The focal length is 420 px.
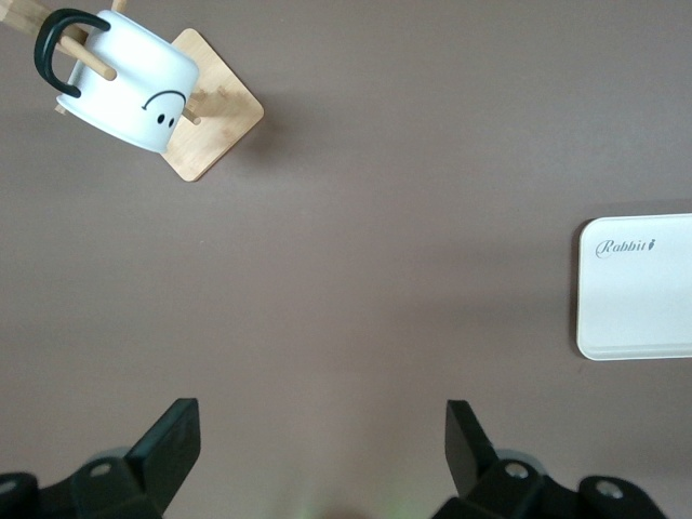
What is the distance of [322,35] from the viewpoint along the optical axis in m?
0.601

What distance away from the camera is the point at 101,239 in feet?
2.150

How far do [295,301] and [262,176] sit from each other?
19.8cm

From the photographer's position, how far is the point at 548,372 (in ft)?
2.171

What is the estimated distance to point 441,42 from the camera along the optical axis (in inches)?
23.49

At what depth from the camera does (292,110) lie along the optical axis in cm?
61.8

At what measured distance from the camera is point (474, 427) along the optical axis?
12.8 centimetres

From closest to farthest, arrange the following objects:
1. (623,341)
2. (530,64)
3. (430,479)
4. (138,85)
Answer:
(138,85) < (530,64) < (623,341) < (430,479)

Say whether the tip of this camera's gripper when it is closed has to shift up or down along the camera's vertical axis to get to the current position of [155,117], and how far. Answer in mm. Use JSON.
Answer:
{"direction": "up", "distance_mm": 190}

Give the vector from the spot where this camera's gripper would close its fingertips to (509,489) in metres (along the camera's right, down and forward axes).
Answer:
(0.048, -0.009, -0.066)

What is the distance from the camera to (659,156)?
60.9 centimetres

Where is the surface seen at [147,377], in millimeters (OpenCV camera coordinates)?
(-333, 188, 686)

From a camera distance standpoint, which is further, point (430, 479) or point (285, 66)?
point (430, 479)

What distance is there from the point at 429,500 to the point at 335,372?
0.901ft

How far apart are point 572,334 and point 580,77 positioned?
383 mm

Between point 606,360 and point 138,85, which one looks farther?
point 606,360

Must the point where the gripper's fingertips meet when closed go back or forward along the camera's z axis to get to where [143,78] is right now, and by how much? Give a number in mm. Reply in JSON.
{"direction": "forward", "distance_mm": 178}

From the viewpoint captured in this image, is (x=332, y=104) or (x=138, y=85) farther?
(x=332, y=104)

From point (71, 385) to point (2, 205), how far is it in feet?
1.009

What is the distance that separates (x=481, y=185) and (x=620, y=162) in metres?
0.204

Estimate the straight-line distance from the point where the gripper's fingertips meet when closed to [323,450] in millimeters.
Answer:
586

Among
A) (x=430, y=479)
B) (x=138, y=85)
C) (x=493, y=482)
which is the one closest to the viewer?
(x=493, y=482)

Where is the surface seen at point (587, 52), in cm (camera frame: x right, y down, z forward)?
(33.9, -30.2, 59.1)

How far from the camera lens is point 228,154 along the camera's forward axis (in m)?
0.630

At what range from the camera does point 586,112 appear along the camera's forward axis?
60.4 centimetres

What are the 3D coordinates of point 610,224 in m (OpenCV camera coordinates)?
(0.390, -0.059, 0.622)
